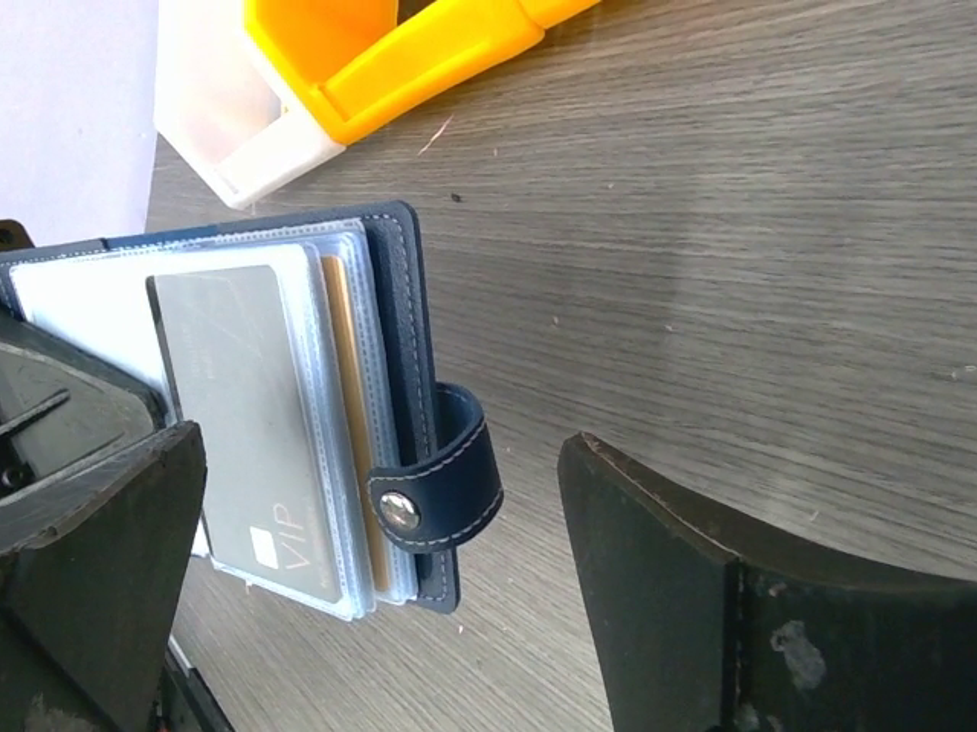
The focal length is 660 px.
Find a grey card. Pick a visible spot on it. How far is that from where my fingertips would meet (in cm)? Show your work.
Where the fingertips would meet: at (380, 443), depth ≈ 14.9 cm
Grey card: at (217, 308), depth ≈ 16.3 cm
Ahead = object depth − fingertip depth = 16.3 − 14.9 = 1.4 cm
Right of the fingertips ≈ -4.1 cm
Down from the fingertips ≈ -3.1 cm
Total distance = √(ahead² + right² + down²) = √(1.4² + (-4.1)² + (-3.1)²) = 5.3 cm
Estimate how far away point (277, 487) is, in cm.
16.9
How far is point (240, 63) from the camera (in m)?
0.393
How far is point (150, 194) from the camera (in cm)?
63.1
